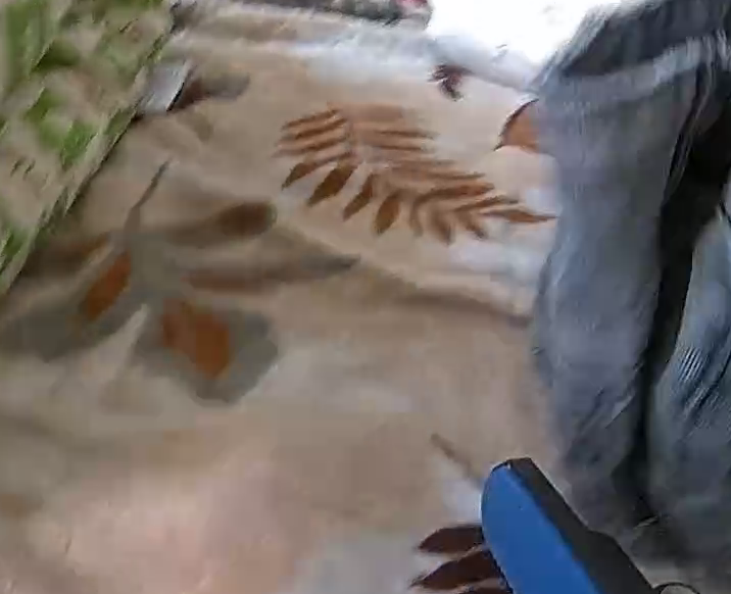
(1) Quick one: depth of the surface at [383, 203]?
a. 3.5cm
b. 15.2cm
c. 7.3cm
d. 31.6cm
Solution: d
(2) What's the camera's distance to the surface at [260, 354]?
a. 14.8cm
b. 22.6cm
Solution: b
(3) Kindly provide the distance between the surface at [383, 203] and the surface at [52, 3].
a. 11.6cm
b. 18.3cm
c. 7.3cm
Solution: b
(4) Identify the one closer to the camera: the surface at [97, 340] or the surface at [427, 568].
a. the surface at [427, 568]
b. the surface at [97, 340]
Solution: a
